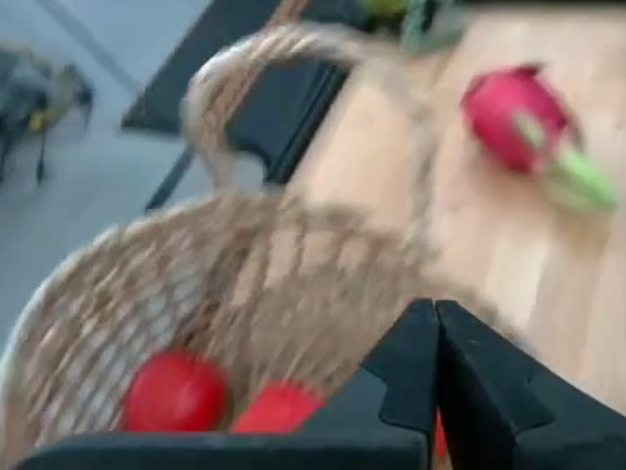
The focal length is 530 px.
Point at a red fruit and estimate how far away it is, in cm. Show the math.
Location: (175, 400)
Endpoints: (127, 391), (225, 391)
Size in pixels = 225 − 127 = 98 px
Actual size ≈ 7.3 cm
Depth = focal length × actual size ÷ size in pixels = 530 × 7.3 ÷ 98 = 39.5 cm
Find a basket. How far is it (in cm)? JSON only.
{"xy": [258, 279], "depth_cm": 45.8}
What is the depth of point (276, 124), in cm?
65.1
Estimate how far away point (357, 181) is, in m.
0.586
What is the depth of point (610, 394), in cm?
40.4
